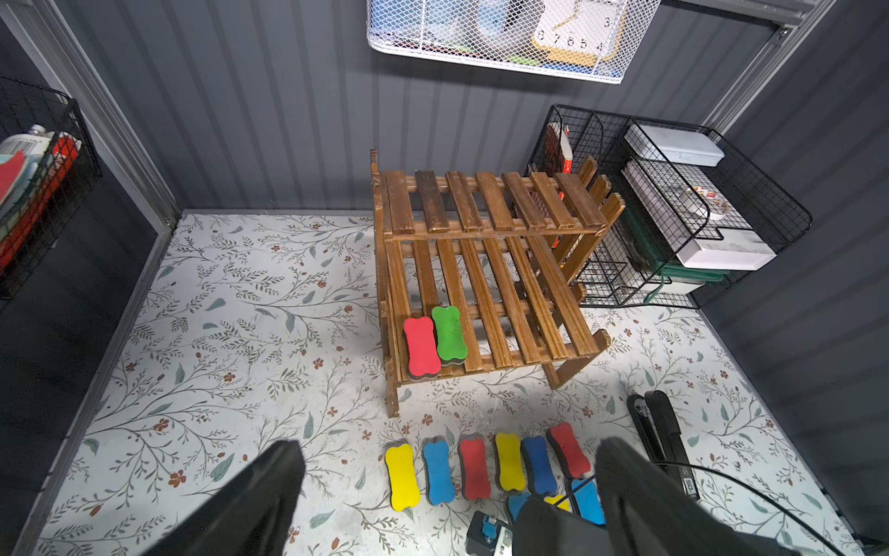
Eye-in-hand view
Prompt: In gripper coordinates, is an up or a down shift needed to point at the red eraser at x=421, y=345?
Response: down

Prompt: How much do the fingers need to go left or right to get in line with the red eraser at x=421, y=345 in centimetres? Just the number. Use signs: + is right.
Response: -2.7

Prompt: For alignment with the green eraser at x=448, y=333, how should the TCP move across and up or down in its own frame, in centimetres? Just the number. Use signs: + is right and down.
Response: (+0.6, +14.6)

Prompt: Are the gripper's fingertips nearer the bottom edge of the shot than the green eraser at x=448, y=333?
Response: yes

